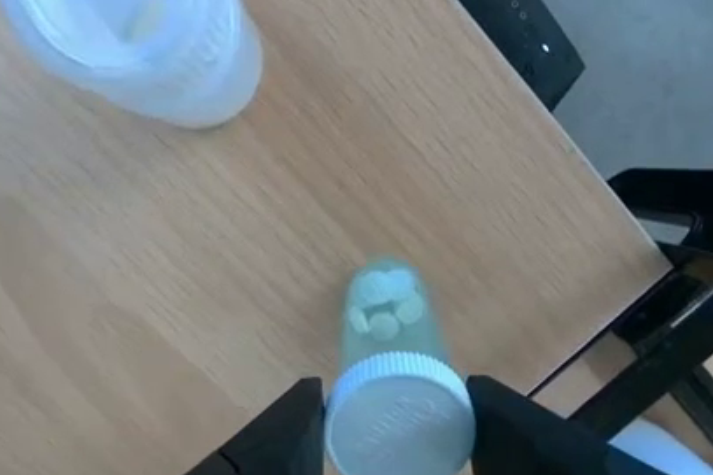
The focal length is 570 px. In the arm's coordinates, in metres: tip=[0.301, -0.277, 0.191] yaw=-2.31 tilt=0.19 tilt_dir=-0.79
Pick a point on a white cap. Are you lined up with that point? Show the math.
White cap: at (389, 398)
Going straight down, the gripper lands at: (403, 397)
Offset right in the picture ~ -0.003 m
Offset up in the picture ~ 0.005 m
Picture right, in the arm's axes = (cos(yaw), sin(yaw)) = (cos(-2.31), sin(-2.31)) = (-0.674, -0.739)
Picture up, in the arm's axes = (-sin(yaw), cos(yaw)) = (0.739, -0.674)
Move = offset right * picture right + offset up * picture up = -0.003 * (-0.674, -0.739) + 0.005 * (0.739, -0.674) = (0.006, -0.001) m
New position = tip + move = (0.301, -0.277) + (0.006, -0.001) = (0.307, -0.278) m
Length of the move = sqrt(0.006**2 + (-0.001)**2) = 0.006 m
Lined up (within 0.02 m)? 0.006 < 0.02, so yes
